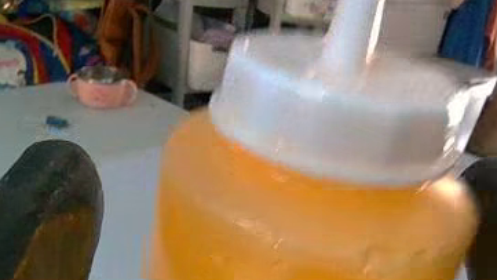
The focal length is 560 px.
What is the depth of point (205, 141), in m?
0.089
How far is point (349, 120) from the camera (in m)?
0.075
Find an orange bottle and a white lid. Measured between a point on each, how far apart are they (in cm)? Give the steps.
Orange bottle: at (314, 233), depth ≈ 7.7 cm
White lid: at (333, 109), depth ≈ 7.5 cm
Gap in the image plane ≈ 1.7 cm
Depth gap = 7.7 − 7.5 = 0.2 cm
Total distance = √(gap in the image plane² + depth gap²) = √(1.7² + 0.2²) = 1.7 cm
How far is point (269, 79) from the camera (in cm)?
7.9
